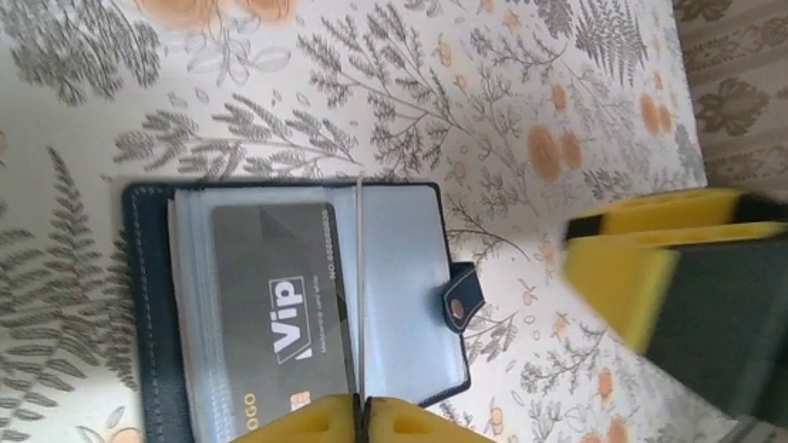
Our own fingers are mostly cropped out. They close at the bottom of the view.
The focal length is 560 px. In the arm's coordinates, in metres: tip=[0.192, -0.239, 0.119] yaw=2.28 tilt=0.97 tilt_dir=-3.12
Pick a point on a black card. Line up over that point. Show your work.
Black card: at (286, 349)
Going straight down, the gripper lands at: (123, 398)
Gap right in the picture ≈ 0.053 m
Gap up in the picture ≈ 0.015 m
Picture right, in the arm's axes = (cos(yaw), sin(yaw)) = (cos(2.28), sin(2.28)) = (-0.651, 0.759)
Picture up, in the arm's axes = (-sin(yaw), cos(yaw)) = (-0.759, -0.651)
Move = gap right · picture right + gap up · picture up = 0.053 · (-0.651, 0.759) + 0.015 · (-0.759, -0.651) = (-0.046, 0.030) m
Target = tip + move = (0.192, -0.239) + (-0.046, 0.030) = (0.146, -0.209) m
Length of the move = √((-0.046)² + 0.030²) = 0.055 m
Lined up before moving (within 0.02 m)? 0.055 ≥ 0.02, so no
